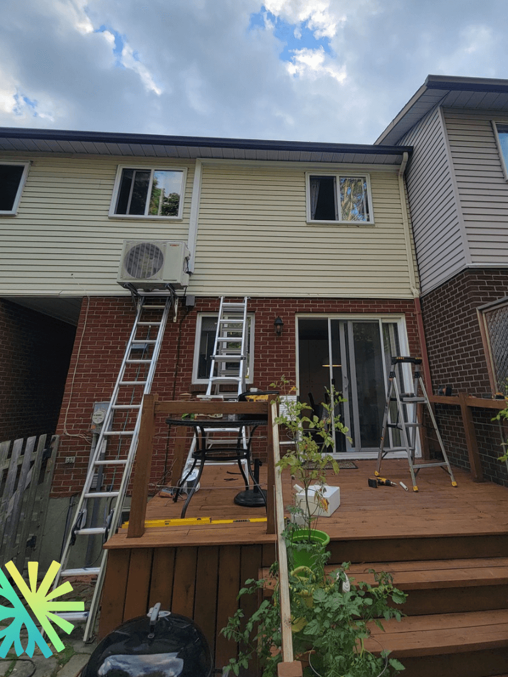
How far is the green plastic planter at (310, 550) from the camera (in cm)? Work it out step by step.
Edges: (287, 548), (325, 548)
Actual span ≈ 24.6 cm
Span in the image = 325 - 287 = 38 px
Focal length ≈ 310 px
Depth = focal length * actual span / span in the image = 310 * 24.6 / 38 = 200.7 cm
